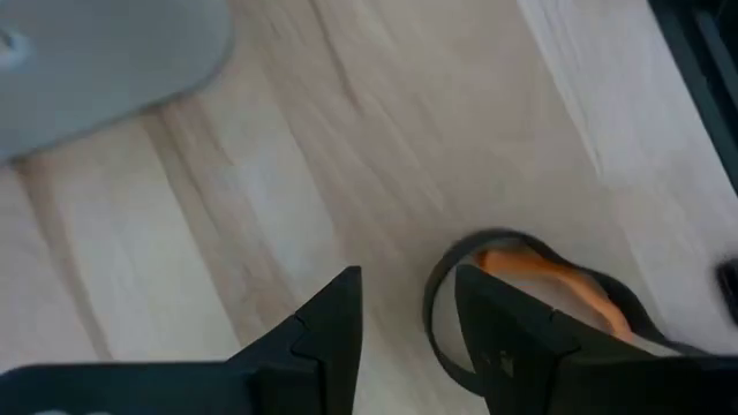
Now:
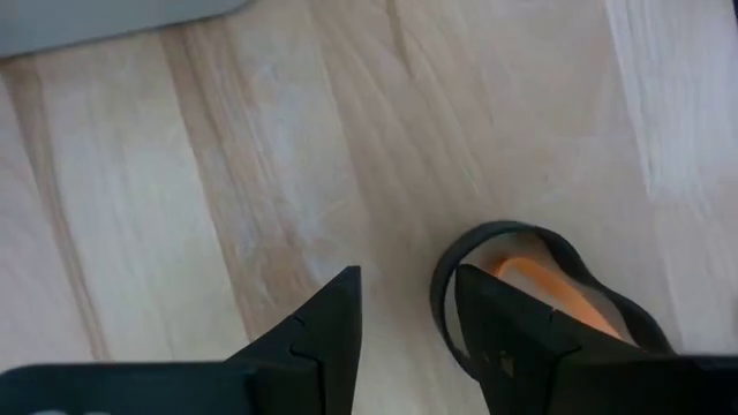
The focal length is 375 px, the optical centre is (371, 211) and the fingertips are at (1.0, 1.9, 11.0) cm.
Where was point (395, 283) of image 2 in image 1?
[380, 303]
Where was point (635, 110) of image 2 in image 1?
[573, 107]
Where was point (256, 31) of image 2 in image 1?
[221, 99]
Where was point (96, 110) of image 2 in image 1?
[96, 187]
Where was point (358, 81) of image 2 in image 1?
[314, 124]
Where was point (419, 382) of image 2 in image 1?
[416, 392]
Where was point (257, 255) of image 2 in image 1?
[250, 294]
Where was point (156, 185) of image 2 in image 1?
[154, 245]
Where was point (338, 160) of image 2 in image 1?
[308, 198]
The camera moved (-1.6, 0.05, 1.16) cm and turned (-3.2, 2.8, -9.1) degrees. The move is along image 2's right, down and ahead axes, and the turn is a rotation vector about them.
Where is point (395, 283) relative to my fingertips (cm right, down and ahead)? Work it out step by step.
In image 1: (380, 303)
Lens distortion: small
Without the rotation = (380, 303) rotated by (3.2, -2.8, 9.1) degrees = (349, 280)
Parallax in x = 349 − 395 = -46 px
Pixels from centre = 349 − 371 = -22 px
Depth = (focal length × move right − pixels from centre × move ahead) / parallax = (375 × (-1.6) − (-22) × 1.16) / (-46) = (-600 − (-25.52)) / (-46) = -574.48 / (-46) = 12.5 cm
Right of the camera = (x − centre x) × depth / focal length = (395 − 371) × 12.5 / 375 = 0.8 cm
Down from the camera = (y − centre y) × depth / focal length = (283 − 211) × 12.5 / 375 = 2.4 cm
Offset = (right, down, depth) − fingertips = (0.8, 2.4, 12.5) − (1.0, 1.9, 11.0) = (-0.2, 0.5, 1.5) cm
If I closed now, would that point be between the fingertips? maybe
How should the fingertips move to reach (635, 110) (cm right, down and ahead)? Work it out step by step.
In image 1: (573, 107)
Lens distortion: small
Without the rotation = (573, 107) rotated by (3.2, -2.8, 9.1) degrees = (568, 119)
Parallax in x = 568 − 635 = -67 px
Pixels from centre = 568 − 371 = 197 px
Depth = (focal length × move right − pixels from centre × move ahead) / parallax = (375 × (-1.6) − 197 × 1.16) / (-67) = (-600 − 228.52) / (-67) = -828.52 / (-67) = 12.4 cm
Right of the camera ≈ 8.9 cm
Down from the camera ≈ -3.4 cm
Offset = (right, down, depth) − fingertips = (8.9, -3.4, 12.4) − (1.0, 1.9, 11.0) = (7.9, -5.3, 1.4) cm
If I closed now, would that point be between the fingertips? no
